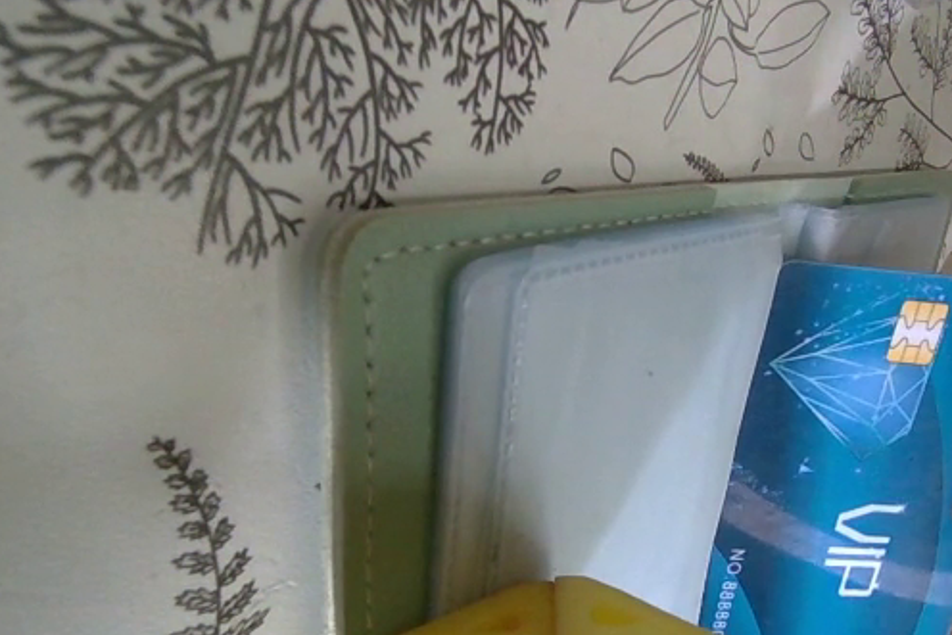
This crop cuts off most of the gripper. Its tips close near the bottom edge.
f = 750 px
how far forward must the claw go to be level with the blue credit card
Reply in plain English.

About 0.038 m along the axis.

Determine if the blue credit card is positioned left of the end effector.

no

From the wrist camera's point of view, how high or low is the blue credit card relative to the gripper's aim? Reply in plain English.

Target offset 0.014 m up.

